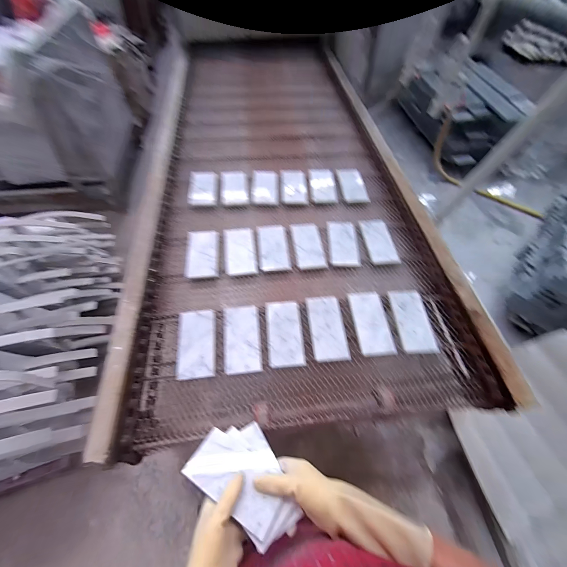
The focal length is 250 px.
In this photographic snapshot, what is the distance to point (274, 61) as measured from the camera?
4.747 feet

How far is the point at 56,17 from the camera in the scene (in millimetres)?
1464

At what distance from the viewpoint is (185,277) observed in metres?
0.67

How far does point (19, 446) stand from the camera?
28.81 inches

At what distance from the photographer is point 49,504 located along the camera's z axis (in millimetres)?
1105

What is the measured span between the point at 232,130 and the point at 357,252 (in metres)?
0.81

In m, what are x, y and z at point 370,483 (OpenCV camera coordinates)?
(0.371, 0.852, 1.070)

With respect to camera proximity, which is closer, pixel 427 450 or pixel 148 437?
pixel 148 437

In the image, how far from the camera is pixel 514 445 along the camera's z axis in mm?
1072

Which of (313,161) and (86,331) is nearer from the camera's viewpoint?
(313,161)

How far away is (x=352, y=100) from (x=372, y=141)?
38.3cm

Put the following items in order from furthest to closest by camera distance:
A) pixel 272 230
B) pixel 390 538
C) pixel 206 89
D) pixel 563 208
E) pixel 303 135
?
pixel 563 208
pixel 206 89
pixel 303 135
pixel 272 230
pixel 390 538

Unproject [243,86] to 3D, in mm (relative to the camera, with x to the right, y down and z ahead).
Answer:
(-209, -1038, 1318)

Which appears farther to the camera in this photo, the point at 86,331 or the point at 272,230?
the point at 86,331

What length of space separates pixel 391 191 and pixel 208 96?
1037mm

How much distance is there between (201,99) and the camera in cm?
123.8

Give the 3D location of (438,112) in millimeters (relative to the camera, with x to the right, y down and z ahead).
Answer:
(1333, -1473, 2160)

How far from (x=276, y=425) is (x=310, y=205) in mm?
648

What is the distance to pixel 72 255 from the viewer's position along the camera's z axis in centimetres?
115.8

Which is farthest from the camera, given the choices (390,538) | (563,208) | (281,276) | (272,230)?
(563,208)

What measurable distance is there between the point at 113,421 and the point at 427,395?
658 mm

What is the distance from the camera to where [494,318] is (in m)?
1.73

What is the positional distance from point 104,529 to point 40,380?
26.75 inches
